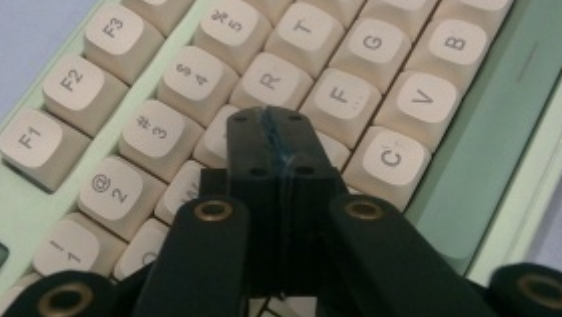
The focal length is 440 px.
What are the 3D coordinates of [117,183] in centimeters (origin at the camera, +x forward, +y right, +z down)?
(10.7, -4.2, 0.6)

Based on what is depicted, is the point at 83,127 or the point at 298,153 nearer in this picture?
the point at 298,153

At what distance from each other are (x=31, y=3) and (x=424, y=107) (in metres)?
0.163

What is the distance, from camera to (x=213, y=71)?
0.118 metres

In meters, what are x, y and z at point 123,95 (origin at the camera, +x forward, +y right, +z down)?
(0.122, -0.045, -0.018)

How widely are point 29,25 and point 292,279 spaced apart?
6.17 inches

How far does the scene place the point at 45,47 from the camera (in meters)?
0.167

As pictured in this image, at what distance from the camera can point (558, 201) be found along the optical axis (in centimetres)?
13.5

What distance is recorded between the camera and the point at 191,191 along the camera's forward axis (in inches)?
4.29

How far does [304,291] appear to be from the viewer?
9.0 cm

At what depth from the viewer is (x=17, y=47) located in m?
0.168

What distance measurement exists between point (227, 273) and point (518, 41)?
0.104 meters

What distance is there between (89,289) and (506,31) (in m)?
0.125

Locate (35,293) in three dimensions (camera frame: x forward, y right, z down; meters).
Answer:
(0.059, -0.035, 0.020)

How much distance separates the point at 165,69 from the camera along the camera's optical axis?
0.385 feet

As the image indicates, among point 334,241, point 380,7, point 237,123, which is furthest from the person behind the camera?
point 380,7

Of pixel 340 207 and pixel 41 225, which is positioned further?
pixel 41 225

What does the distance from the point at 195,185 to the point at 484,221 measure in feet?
0.232

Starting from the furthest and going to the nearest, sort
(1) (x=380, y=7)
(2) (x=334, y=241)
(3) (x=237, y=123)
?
(1) (x=380, y=7) → (3) (x=237, y=123) → (2) (x=334, y=241)

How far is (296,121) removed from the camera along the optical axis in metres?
0.102

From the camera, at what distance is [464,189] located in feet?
0.358

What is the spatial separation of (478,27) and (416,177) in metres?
0.046
